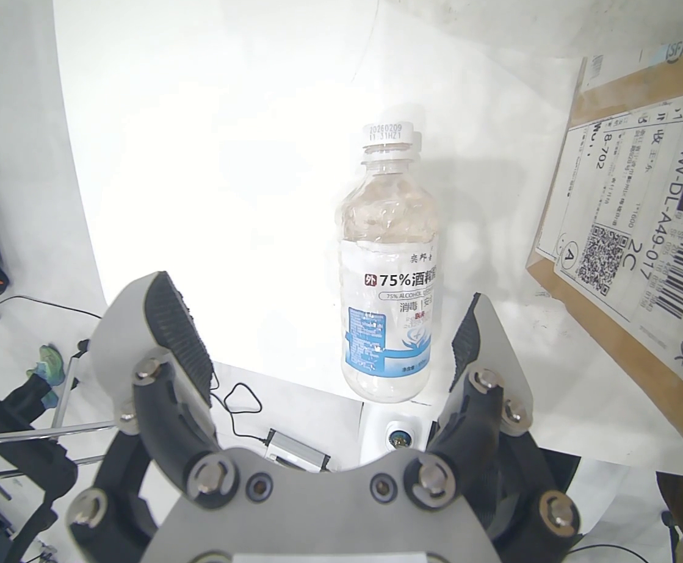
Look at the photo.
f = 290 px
**I need the depth offset of the surface at (227,322) relative to the surface at (563,150), please. Round it.**
11 cm

**If I'm looking through this camera, how far away is the surface at (358,65)? Round it.**
18 cm

**Estimate how far from the lens the surface at (542,512) is. Round it.**
6 cm

**Need depth of the surface at (191,149) from the camera. Round it.**
23 cm

**Which is closer to where the photo was taken from, the surface at (596,98) or the surface at (24,425)?**
the surface at (596,98)

